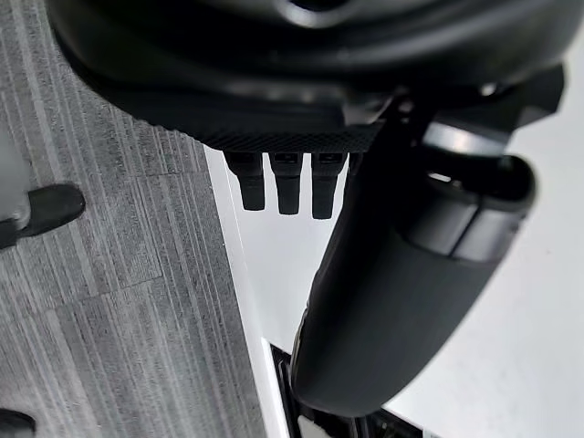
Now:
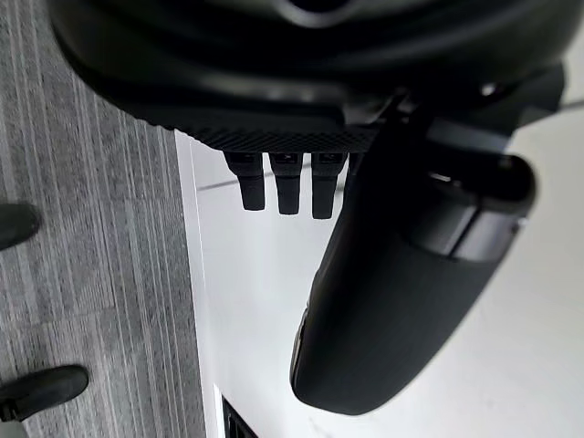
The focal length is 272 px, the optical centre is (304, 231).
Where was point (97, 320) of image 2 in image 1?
[148, 289]
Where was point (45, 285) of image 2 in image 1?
[98, 259]
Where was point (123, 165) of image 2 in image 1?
[153, 143]
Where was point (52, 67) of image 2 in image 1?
hidden
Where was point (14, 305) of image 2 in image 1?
[73, 279]
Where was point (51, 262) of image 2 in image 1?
[101, 237]
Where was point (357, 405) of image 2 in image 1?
on the gripper
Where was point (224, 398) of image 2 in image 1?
[272, 346]
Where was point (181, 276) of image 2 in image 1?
[216, 244]
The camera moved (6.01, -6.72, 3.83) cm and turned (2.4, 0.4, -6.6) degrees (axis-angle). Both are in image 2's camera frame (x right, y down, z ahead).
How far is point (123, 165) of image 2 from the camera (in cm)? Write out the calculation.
Same point in image 1: (153, 143)
Lens distortion: small
Corrected for the turn = (153, 143) rotated by (-2.4, -0.4, 6.6) degrees = (163, 138)
Disparity in x = 163 - 123 = 40 px
Pixels from centre = 163 - 304 = -141 px
Depth = (focal length * move right - pixels from centre * move ahead) / disparity = (272 * 6.01 - (-141) * 3.83) / 40 = (1634.72 - (-540.03)) / 40 = 2174.75 / 40 = 54.4 cm
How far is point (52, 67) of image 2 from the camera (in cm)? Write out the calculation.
Same point in image 1: hidden, so can't triangulate
Depth ~ 45.7 cm
